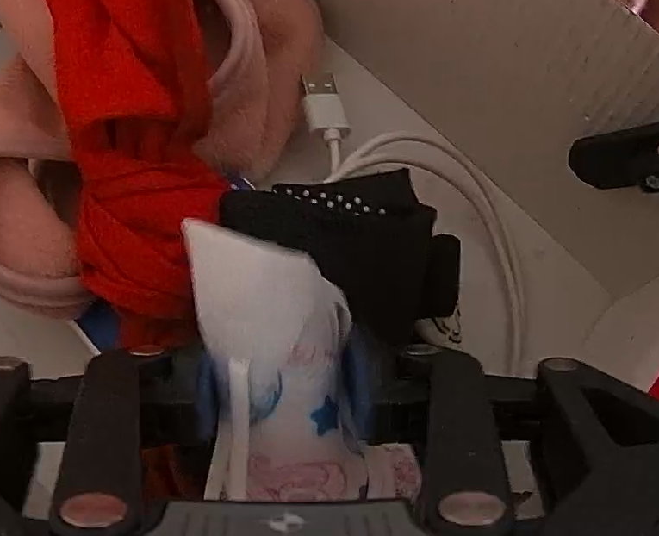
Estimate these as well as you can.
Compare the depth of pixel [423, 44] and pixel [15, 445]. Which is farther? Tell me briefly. It's pixel [423, 44].
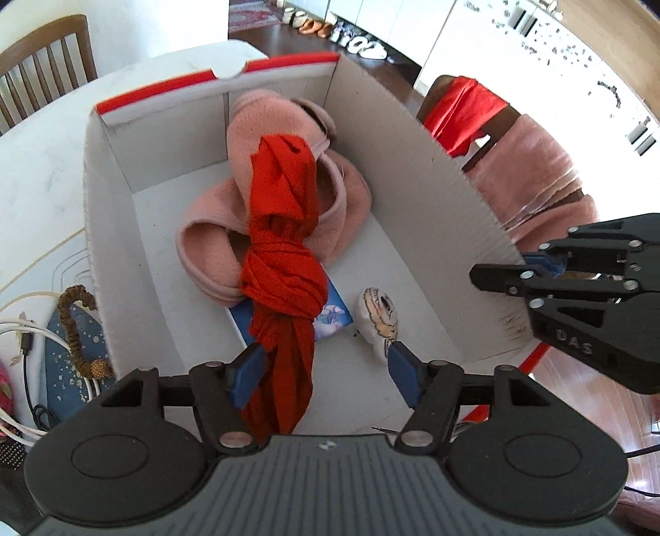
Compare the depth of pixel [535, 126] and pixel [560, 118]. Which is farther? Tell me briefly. It's pixel [560, 118].
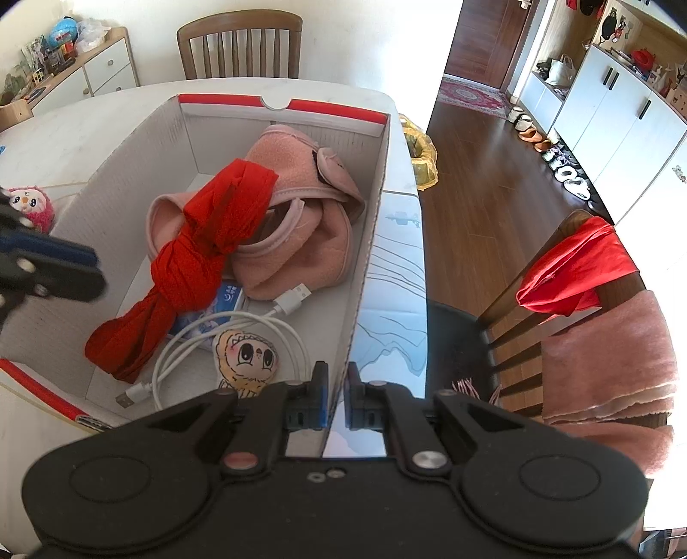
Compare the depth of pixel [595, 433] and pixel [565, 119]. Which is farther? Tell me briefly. It's pixel [565, 119].
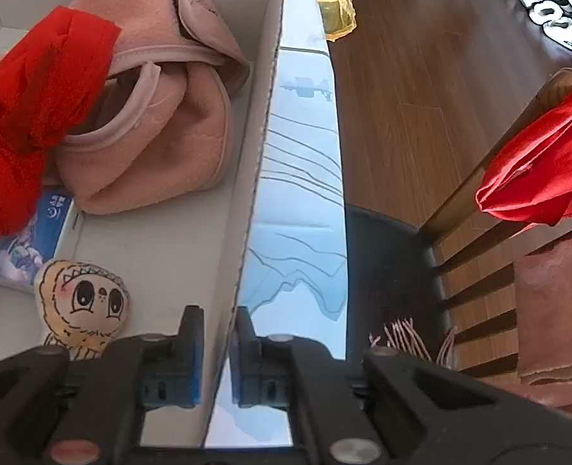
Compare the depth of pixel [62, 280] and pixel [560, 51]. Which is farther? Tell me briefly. It's pixel [560, 51].
